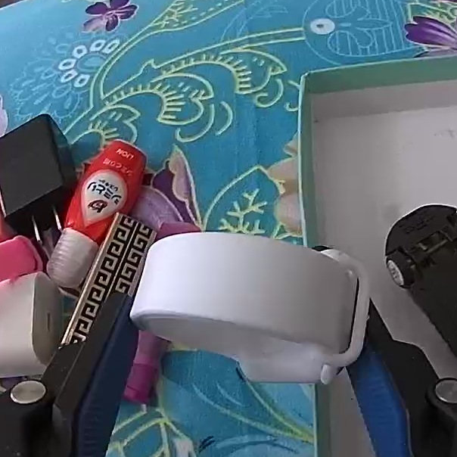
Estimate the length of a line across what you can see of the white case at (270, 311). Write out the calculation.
Physical size ≈ 5.0 cm
Edge pixels: (138, 286), (365, 329)
Size in the image = √((365 − 138)² + (329 − 286)²) = 231 px
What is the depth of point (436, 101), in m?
0.211
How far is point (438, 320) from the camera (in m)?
0.135
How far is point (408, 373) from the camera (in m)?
0.081
